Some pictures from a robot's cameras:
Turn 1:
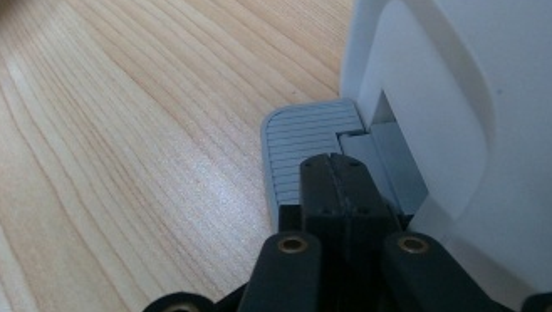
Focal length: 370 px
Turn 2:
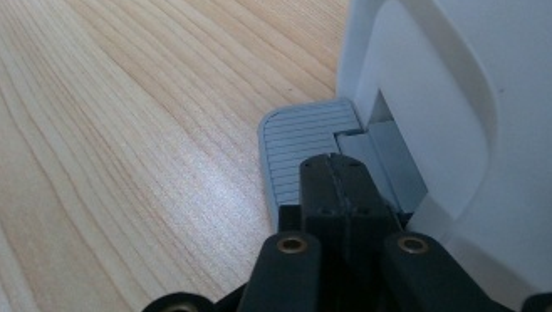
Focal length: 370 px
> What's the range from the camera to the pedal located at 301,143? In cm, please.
11.7 cm
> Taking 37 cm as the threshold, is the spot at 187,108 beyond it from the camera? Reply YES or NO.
NO
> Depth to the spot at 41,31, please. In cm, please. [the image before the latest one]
18.4 cm
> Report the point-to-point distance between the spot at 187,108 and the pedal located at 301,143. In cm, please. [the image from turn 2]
6.1 cm
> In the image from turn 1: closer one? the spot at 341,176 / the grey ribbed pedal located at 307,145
the spot at 341,176
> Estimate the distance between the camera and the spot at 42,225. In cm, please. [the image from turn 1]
12.0 cm
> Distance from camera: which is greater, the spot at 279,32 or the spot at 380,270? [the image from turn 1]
the spot at 279,32
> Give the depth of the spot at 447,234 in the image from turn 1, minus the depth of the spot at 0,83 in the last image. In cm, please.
-8.1 cm
